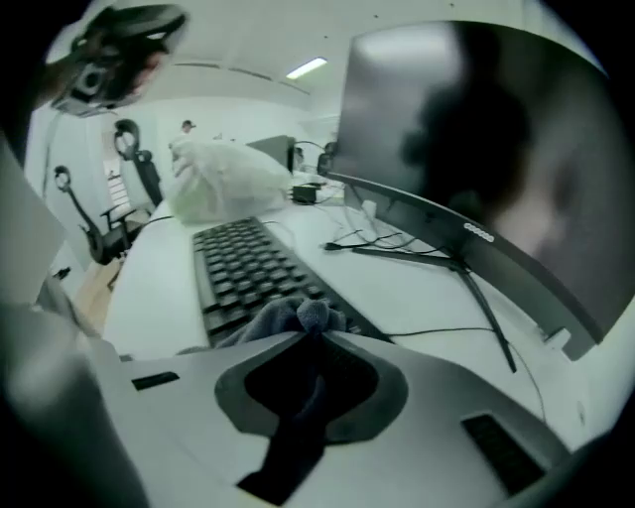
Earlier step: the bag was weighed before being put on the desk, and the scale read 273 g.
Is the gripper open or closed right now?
It looks closed.
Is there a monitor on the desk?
Yes, a monitor stands on the right side of the desk.
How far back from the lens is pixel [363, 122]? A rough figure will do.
22 cm
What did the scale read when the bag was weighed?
273 g
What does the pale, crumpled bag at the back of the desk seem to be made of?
It seems to be made of thin plastic.
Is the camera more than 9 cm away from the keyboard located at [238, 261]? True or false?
true
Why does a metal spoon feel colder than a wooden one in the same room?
Metal conducts heat away from your hand faster than wood does.
